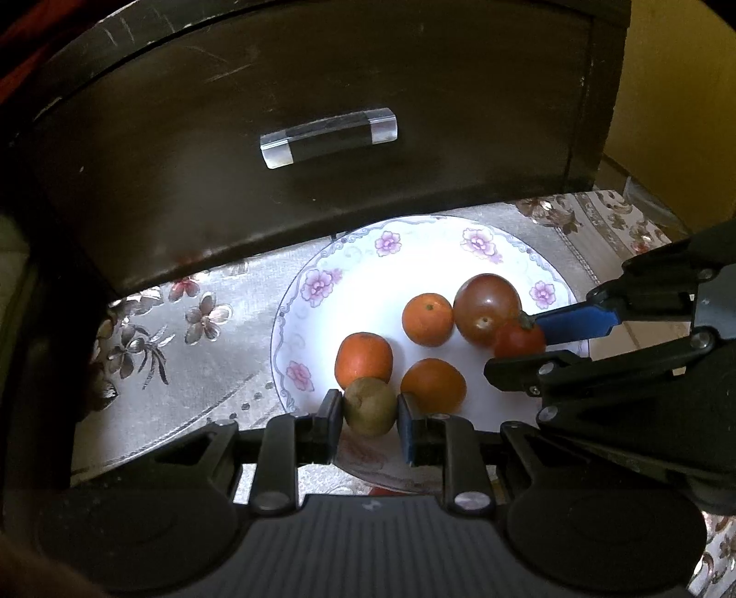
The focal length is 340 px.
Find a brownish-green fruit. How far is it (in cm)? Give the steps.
Position in the image: (370, 407)
Edge pixels: (370, 377), (370, 437)
Size in pixels = 437 - 377 = 60 px
Actual size ≈ 2.7 cm
Distance from the camera = focal length · actual size / size in pixels = 340 · 2.7 / 60 = 15.3 cm
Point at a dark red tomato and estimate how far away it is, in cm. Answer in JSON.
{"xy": [488, 308], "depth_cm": 17.4}
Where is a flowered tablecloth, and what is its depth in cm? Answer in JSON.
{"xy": [184, 331], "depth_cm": 23.9}
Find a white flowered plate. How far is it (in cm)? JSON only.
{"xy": [405, 249], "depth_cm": 24.0}
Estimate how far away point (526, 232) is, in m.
0.258
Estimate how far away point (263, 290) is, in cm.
25.0
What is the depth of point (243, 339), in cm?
23.0
